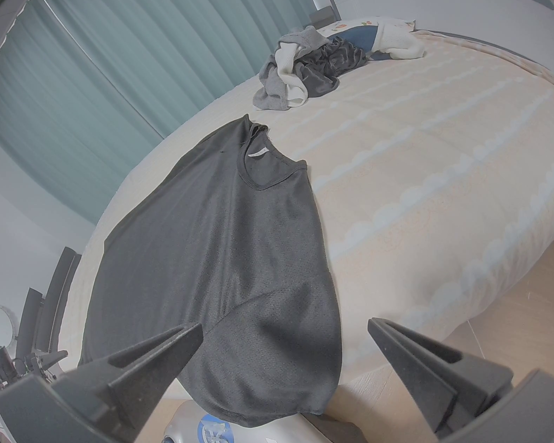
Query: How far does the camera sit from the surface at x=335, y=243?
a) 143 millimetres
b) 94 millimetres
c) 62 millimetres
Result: a
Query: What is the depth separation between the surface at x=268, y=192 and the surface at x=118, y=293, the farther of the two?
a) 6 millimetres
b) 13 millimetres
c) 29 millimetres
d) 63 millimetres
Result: d
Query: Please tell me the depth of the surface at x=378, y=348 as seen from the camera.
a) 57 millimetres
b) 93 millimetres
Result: b
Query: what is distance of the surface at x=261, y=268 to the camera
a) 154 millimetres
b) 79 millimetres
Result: a
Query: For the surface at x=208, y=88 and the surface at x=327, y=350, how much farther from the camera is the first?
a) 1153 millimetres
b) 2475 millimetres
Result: a
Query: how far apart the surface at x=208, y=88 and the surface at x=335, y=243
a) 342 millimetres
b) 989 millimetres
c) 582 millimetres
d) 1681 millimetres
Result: d
